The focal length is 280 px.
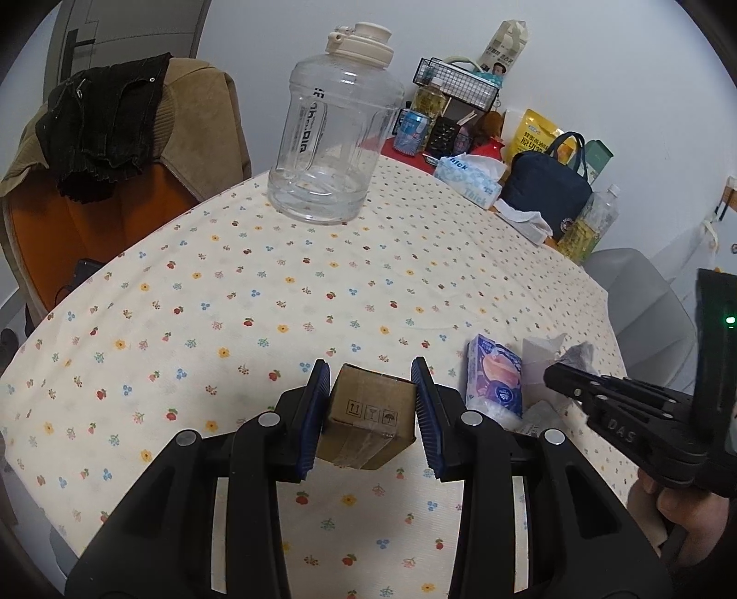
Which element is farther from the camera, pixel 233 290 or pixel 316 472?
pixel 233 290

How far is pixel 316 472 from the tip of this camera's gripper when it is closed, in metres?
0.073

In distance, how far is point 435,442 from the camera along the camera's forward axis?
7.2 cm

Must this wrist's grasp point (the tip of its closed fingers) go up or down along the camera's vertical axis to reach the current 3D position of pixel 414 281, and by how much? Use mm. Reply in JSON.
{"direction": "up", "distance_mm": 48}

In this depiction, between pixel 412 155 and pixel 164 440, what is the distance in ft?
2.368

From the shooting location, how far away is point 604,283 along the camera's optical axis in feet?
2.057

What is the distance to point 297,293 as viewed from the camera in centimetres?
22.7

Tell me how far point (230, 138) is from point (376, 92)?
30.1 centimetres

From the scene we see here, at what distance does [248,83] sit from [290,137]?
1153mm

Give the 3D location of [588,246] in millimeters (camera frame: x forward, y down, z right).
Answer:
(530, -118, 539)

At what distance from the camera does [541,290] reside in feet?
1.260

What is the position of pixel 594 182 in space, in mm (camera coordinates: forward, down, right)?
(742, -420, 845)

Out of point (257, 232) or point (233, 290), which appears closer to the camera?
point (233, 290)

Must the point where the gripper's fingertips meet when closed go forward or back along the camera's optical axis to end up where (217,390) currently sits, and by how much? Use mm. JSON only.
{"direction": "forward", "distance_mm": 19}

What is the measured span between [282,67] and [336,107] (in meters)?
1.062

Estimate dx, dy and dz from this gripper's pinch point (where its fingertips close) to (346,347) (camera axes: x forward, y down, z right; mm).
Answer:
(75, 4, -16)

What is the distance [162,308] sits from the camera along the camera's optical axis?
6.70 inches

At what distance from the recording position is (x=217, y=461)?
0.062m

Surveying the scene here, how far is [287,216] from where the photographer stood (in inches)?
11.75

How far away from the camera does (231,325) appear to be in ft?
0.606

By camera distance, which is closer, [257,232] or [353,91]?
[353,91]

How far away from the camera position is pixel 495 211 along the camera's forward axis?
578 mm

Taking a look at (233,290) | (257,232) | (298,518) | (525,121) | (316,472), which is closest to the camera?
(298,518)

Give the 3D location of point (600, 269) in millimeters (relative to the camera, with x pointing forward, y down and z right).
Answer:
(634, -77, 694)

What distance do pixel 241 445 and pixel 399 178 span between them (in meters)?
0.509

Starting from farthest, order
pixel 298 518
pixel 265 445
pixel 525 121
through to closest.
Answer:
1. pixel 525 121
2. pixel 298 518
3. pixel 265 445

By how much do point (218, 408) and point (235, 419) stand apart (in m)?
0.013
